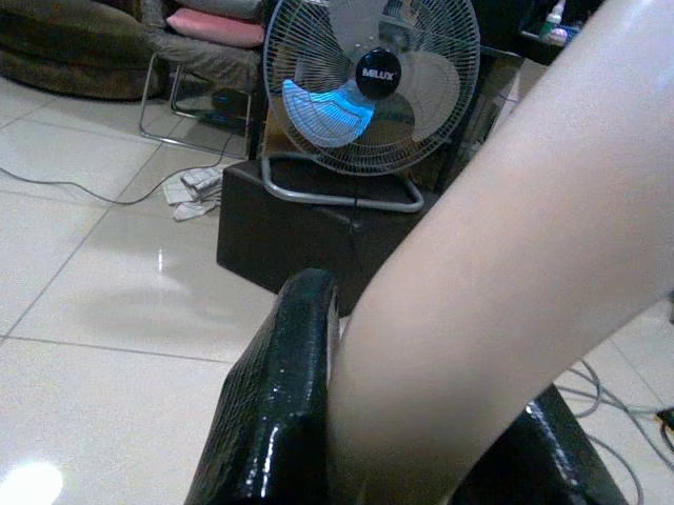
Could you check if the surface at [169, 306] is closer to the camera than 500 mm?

No.

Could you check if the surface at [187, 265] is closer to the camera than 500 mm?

No.

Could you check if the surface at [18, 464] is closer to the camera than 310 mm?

No.

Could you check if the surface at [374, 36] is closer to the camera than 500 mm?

No.

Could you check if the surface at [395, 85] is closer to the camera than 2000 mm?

Yes.

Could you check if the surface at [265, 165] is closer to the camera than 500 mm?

No.

